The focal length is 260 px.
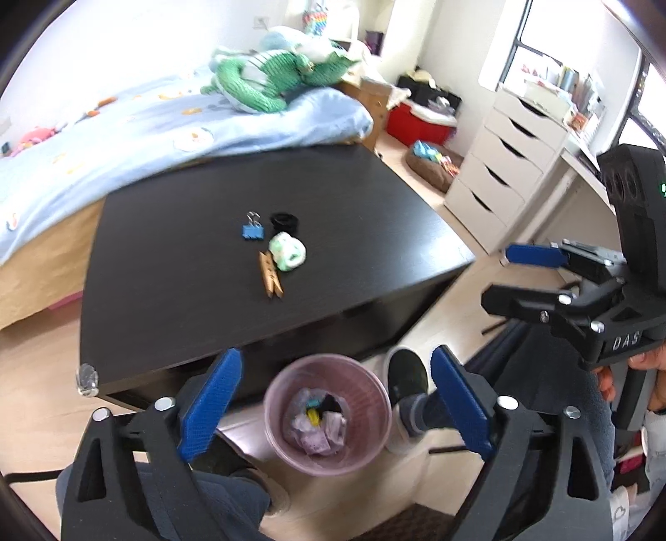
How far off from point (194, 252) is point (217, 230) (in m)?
0.05

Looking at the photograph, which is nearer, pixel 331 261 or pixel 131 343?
pixel 131 343

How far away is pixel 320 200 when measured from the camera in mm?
393

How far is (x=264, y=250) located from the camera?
315 millimetres

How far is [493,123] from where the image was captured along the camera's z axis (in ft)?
2.45

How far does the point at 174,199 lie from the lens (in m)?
0.35

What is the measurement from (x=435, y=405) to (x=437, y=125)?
1.66m

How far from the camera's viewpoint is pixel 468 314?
804mm

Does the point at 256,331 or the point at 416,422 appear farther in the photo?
the point at 416,422

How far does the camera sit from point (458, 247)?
1.268ft

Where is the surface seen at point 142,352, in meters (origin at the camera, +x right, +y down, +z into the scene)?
(-0.207, 0.075, 0.208)

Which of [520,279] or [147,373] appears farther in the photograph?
[520,279]

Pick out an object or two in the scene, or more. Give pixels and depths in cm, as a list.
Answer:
- pink bin (328, 414): 51.5 cm

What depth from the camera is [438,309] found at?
795 millimetres

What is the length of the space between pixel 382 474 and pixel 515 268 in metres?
1.07

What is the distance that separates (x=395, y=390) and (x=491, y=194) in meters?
0.89

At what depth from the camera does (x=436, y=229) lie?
0.40 metres

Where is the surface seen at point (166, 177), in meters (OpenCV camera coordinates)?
(-0.325, -0.200, 0.382)
